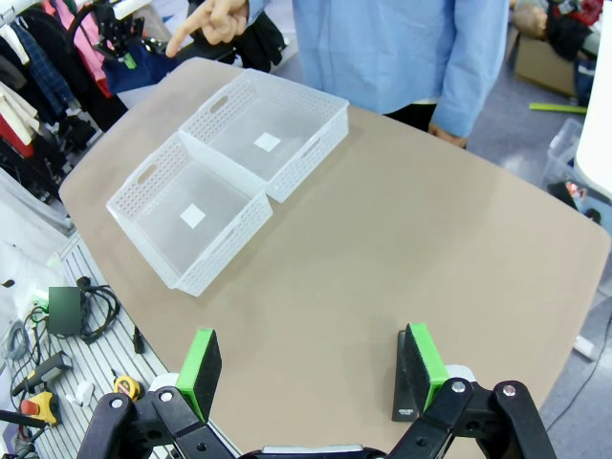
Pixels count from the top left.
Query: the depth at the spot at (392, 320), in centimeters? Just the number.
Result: 45.5
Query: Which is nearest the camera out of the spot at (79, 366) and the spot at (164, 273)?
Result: spot at (164, 273)
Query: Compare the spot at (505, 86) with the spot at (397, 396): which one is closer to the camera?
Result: spot at (397, 396)
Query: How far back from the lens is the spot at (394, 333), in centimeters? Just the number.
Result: 44.5
